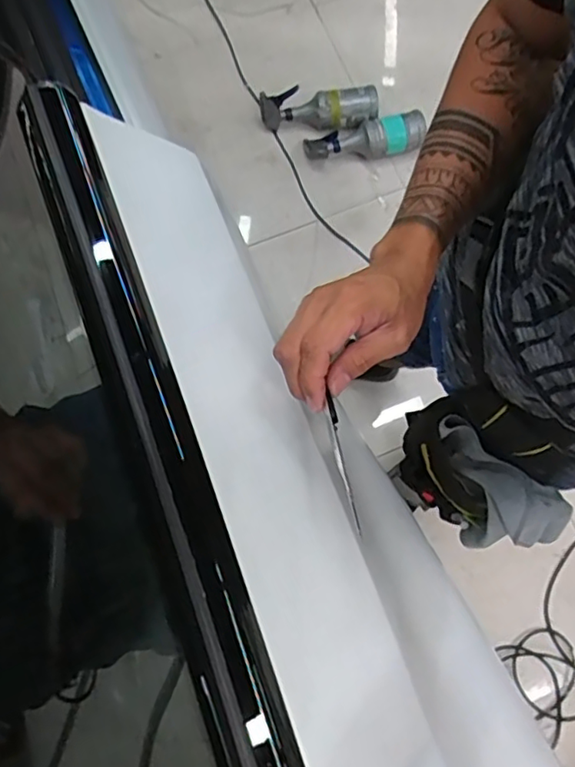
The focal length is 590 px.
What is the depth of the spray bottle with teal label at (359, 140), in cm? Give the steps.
Opposite edges: (305, 154), (426, 127)
Real span ~ 32.6 cm
Span in pixels = sqrt((426 - 305)**2 + (154 - 127)**2) = 124 px
Distance = focal length * real span / span in pixels = 590 * 32.6 / 124 = 155.1 cm
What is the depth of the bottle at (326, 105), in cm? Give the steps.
Opposite edges: (259, 109), (378, 107)
Real span ~ 31.5 cm
Span in pixels = sqrt((378 - 259)**2 + (109 - 107)**2) = 119 px
Distance = focal length * real span / span in pixels = 590 * 31.5 / 119 = 156.2 cm
